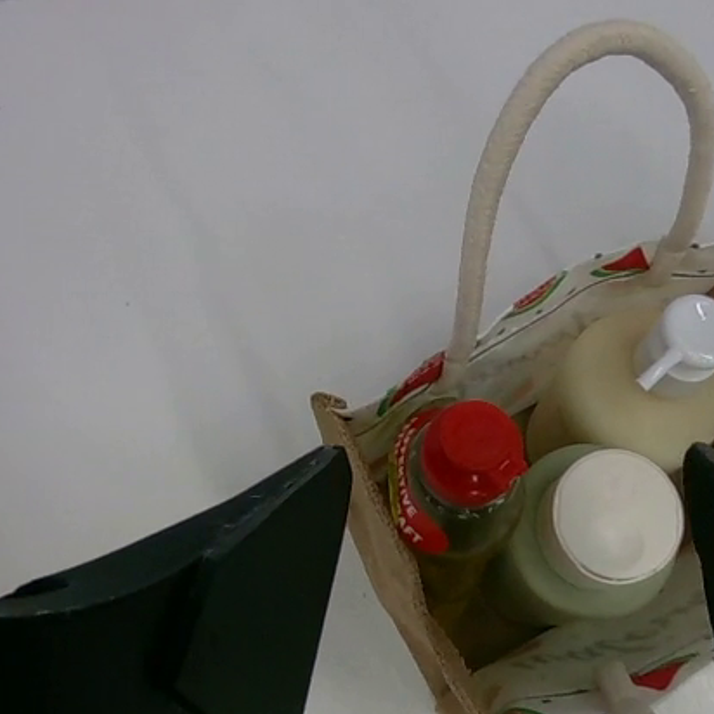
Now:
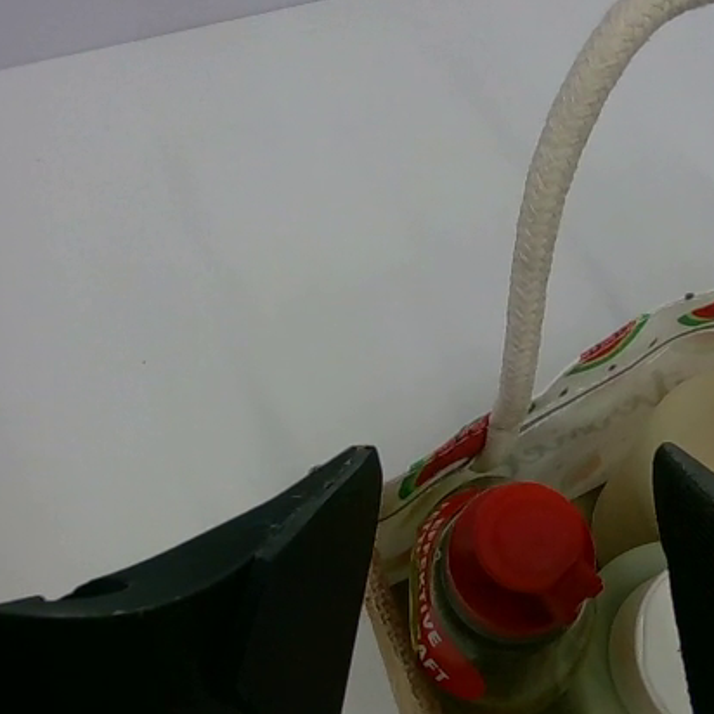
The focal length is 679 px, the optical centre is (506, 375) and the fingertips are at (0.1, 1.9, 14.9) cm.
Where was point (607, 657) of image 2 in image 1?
[534, 527]
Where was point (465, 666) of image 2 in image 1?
[434, 529]
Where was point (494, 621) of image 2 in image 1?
[456, 495]
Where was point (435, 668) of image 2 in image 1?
[412, 532]
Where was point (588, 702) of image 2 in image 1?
[522, 561]
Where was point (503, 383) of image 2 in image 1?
[455, 329]
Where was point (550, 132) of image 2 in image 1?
[488, 152]
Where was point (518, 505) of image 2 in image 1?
[470, 418]
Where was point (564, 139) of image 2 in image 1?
[498, 159]
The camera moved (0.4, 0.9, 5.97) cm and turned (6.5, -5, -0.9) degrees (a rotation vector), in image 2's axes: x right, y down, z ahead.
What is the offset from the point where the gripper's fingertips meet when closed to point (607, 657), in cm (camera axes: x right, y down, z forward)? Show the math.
In image 1: (534, 527)
Lens distortion: small
Without the rotation = (534, 527) rotated by (-6.5, 5, 0.9) degrees = (593, 613)
Disparity in y = 613 − 657 = -44 px
Pixels from centre = 613 − 375 = 238 px
Depth = (focal length × move down − pixels from centre × move ahead) ÷ disparity = (679 × 0.9 − 238 × 5.97) ÷ (-44) = (611.1 − 1420.86) ÷ (-44) = -809.76 ÷ (-44) = 18.4 cm
Right of the camera = (x − centre x) × depth ÷ focal length = (607 − 506) × 18.4 ÷ 679 = 2.7 cm
Down from the camera = (y − centre y) × depth ÷ focal length = (657 − 375) × 18.4 ÷ 679 = 7.6 cm
Offset = (right, down, depth) − fingertips = (2.7, 7.6, 18.4) − (0.1, 1.9, 14.9) = (2.6, 5.7, 3.5) cm
Would the fingertips close on that exact spot? no
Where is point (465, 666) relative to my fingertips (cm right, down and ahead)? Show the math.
In image 1: (434, 529)
Lens distortion: small
Without the rotation = (434, 529) rotated by (-6.5, 5, 0.9) degrees = (489, 611)
Disparity in y = 611 − 666 = -55 px
Pixels from centre = 611 − 375 = 236 px
Depth = (focal length × move down − pixels from centre × move ahead) ÷ disparity = (679 × 0.9 − 236 × 5.97) ÷ (-55) = (611.1 − 1408.92) ÷ (-55) = -797.82 ÷ (-55) = 14.5 cm
Right of the camera = (x − centre x) × depth ÷ focal length = (465 − 506) × 14.5 ÷ 679 = -0.9 cm
Down from the camera = (y − centre y) × depth ÷ focal length = (666 − 375) × 14.5 ÷ 679 = 6.2 cm
Offset = (right, down, depth) − fingertips = (-0.9, 6.2, 14.5) − (0.1, 1.9, 14.9) = (-1.0, 4.3, -0.4) cm
Would the fingertips close on that exact spot? no
